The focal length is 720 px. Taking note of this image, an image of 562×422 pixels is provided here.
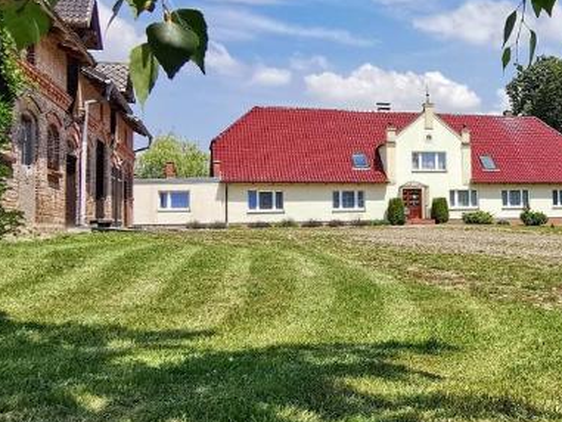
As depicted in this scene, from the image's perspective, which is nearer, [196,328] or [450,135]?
[196,328]

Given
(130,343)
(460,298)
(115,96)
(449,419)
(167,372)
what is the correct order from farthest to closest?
(115,96) → (460,298) → (130,343) → (167,372) → (449,419)

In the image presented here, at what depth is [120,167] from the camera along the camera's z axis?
109 feet

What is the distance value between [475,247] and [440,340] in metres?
12.1

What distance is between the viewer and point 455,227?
105ft

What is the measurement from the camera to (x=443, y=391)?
5058 mm

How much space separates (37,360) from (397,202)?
32.0m

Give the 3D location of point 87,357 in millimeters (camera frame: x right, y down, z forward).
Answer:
(-1505, 1215, 6543)

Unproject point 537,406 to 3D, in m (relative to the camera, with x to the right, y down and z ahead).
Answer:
(1.72, 1.33, 4.59)

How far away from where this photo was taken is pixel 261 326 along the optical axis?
7918 mm

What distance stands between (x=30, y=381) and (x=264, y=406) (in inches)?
74.9

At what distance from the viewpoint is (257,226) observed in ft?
121

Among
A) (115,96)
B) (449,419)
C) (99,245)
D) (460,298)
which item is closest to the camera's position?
(449,419)

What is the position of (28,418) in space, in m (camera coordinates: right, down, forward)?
(-1.44, 1.25, 4.87)

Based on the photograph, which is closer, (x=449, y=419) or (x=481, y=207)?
(x=449, y=419)

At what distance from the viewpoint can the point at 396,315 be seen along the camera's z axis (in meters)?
8.31

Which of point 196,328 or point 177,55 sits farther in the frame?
point 196,328

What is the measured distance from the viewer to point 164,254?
46.0 feet

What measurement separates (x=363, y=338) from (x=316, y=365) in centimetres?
120

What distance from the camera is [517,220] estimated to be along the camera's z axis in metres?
39.8

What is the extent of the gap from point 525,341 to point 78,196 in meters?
19.2

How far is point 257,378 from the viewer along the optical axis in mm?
5589

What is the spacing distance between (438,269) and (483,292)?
287 centimetres
